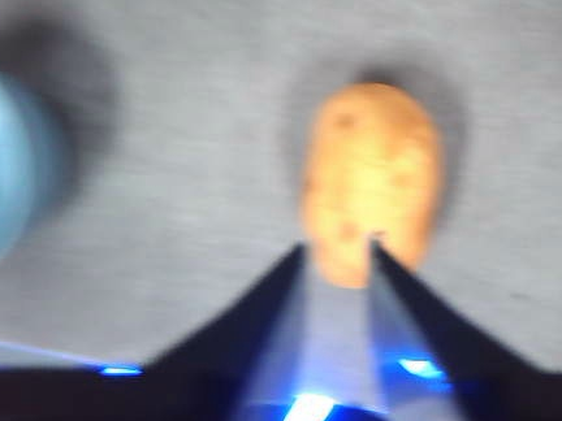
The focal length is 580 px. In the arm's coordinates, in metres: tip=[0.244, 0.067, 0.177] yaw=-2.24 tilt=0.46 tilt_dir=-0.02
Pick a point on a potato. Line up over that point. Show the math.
Potato: at (375, 156)
Where the gripper would land: (424, 199)
Error right in the picture ≈ -0.020 m
Error up in the picture ≈ 0.019 m
Picture right, in the arm's axes = (cos(yaw), sin(yaw)) = (cos(-2.24), sin(-2.24)) = (-0.620, -0.784)
Picture up, in the arm's axes = (-sin(yaw), cos(yaw)) = (0.784, -0.620)
Move = error right × picture right + error up × picture up = -0.020 × (-0.620, -0.784) + 0.019 × (0.784, -0.620) = (0.027, 0.004) m
Goal = tip + move = (0.244, 0.067) + (0.027, 0.004) = (0.271, 0.071) m
Length of the move = √(0.027² + 0.004²) = 0.027 m
Already lined up (within 0.02 m)? 0.027 ≥ 0.02, so no
